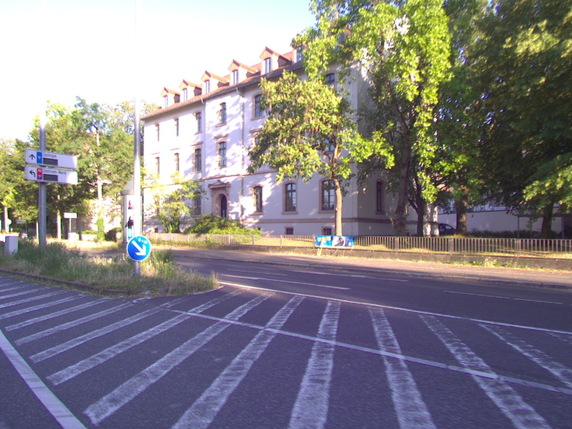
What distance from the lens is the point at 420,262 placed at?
18.6 m

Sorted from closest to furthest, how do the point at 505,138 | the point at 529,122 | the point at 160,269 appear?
the point at 160,269 → the point at 529,122 → the point at 505,138

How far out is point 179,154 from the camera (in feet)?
134

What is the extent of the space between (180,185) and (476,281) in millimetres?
26022

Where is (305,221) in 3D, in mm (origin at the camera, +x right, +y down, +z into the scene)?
(1413, 515, 30800)

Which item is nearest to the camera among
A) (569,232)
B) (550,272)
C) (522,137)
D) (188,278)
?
(188,278)

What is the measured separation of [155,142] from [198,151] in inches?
304

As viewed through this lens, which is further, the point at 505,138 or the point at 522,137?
the point at 505,138

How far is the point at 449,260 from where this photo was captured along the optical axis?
18137 mm

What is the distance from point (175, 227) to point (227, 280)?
932 inches

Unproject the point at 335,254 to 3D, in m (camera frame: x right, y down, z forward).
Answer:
(2.65, 2.08, 22.06)

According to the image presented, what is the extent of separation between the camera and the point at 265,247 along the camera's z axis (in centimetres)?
2615

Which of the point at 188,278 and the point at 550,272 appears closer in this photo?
the point at 188,278

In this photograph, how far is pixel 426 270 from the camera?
1587 centimetres

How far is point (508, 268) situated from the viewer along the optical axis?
1611 centimetres

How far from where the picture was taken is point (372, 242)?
25117 mm

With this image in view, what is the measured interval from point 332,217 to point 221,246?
27.0 feet

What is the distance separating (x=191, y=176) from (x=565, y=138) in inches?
1191

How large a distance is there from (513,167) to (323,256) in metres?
10.1

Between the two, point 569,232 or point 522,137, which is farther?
point 569,232

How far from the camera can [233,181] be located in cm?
3502

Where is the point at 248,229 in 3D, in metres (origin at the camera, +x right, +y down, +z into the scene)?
(-3.28, 1.23, 34.38)

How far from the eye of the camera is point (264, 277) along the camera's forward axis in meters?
13.0
